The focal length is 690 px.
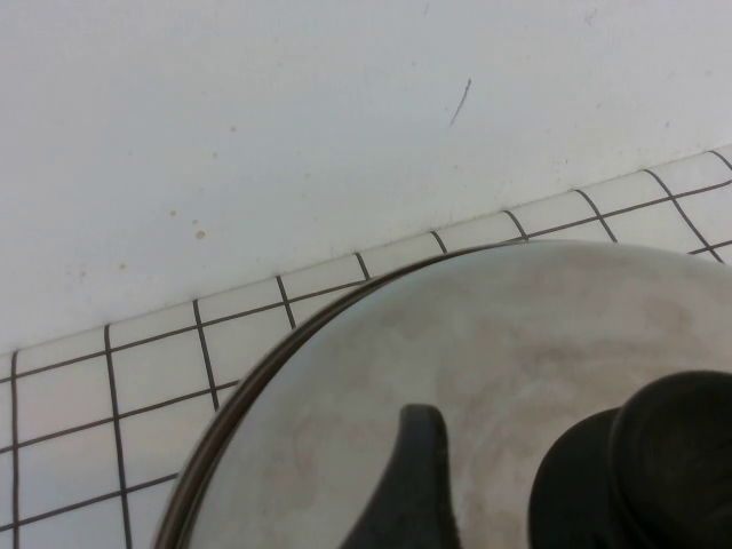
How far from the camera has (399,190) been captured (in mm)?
389

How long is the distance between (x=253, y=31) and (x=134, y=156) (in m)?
0.081

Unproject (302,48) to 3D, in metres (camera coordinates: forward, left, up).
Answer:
(0.308, 0.027, 0.105)

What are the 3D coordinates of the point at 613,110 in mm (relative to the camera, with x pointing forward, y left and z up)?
(394, -142, 98)

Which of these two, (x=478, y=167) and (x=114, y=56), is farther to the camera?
(x=478, y=167)

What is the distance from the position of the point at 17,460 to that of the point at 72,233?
0.396 feet

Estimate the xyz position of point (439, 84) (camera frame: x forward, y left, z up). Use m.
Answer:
(0.344, -0.038, 0.099)

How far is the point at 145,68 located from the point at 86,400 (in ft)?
0.611

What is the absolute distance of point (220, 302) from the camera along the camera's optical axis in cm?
40.9

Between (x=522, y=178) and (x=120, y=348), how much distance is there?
0.254m

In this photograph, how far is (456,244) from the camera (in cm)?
42.4

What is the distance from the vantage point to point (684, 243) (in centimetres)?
42.6

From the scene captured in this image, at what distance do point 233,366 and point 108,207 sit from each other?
109mm

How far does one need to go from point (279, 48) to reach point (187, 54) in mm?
40

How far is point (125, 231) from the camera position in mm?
353

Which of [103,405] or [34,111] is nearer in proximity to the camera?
[34,111]

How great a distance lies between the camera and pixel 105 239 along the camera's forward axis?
0.353 metres

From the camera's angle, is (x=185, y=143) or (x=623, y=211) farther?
(x=623, y=211)

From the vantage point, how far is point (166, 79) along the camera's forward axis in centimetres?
30.0

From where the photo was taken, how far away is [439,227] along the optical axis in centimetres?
42.3

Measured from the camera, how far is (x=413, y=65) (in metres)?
0.332
